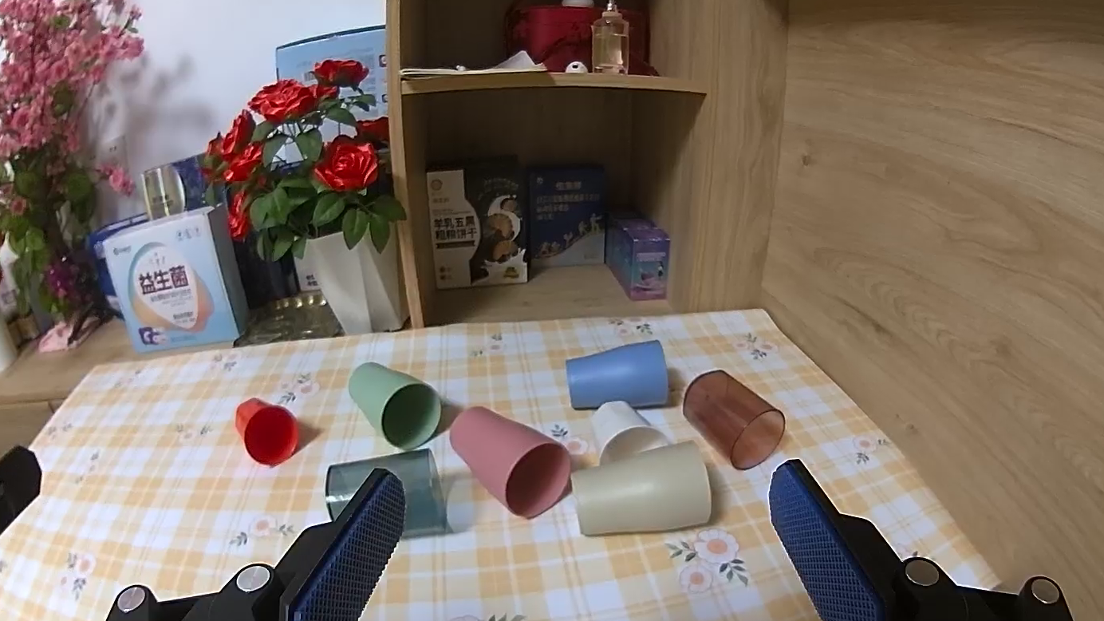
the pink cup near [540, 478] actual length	5 inches
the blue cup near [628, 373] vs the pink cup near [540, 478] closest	the pink cup
